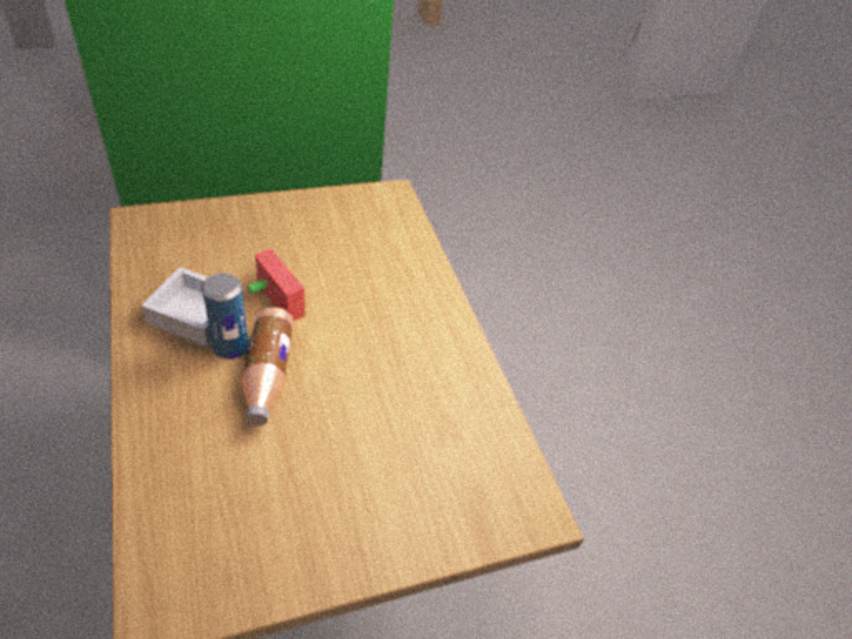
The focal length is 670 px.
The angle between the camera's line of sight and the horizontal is 46°.
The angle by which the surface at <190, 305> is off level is 0°.
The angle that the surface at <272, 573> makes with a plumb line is 90°.
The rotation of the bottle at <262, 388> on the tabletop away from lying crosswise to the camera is 89°.
